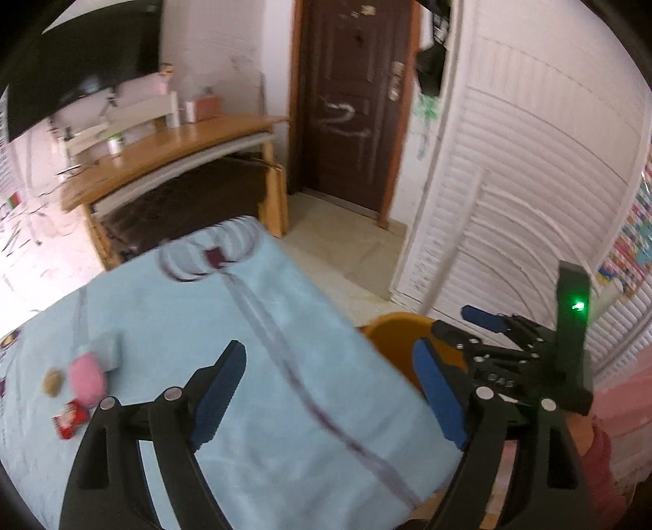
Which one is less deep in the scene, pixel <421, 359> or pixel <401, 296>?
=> pixel <421, 359>
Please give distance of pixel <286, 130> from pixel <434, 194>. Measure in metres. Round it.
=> 1.35
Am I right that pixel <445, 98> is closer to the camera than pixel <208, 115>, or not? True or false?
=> true
